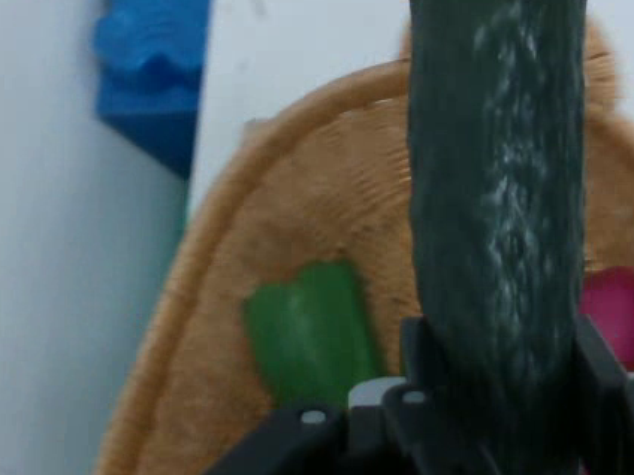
The spot at pixel (565, 73) is less than 8 centimetres from camera, true?
(A) No
(B) Yes
A
which is nearer, the spot at pixel (36, 389) or the spot at pixel (208, 85)
(A) the spot at pixel (208, 85)
(B) the spot at pixel (36, 389)
A
Next, the distance between the spot at pixel (36, 389) and the spot at pixel (72, 277).
(A) 2.4 centimetres
(B) 10.0 centimetres
(C) 4.9 centimetres
B
In terms of depth, which comes first from the camera: the spot at pixel (281, 235) or the spot at pixel (431, 396)?
(A) the spot at pixel (281, 235)
(B) the spot at pixel (431, 396)
B
Compare the depth of the spot at pixel (72, 277) and the spot at pixel (604, 26). Which is farther?
(A) the spot at pixel (604, 26)
(B) the spot at pixel (72, 277)
B
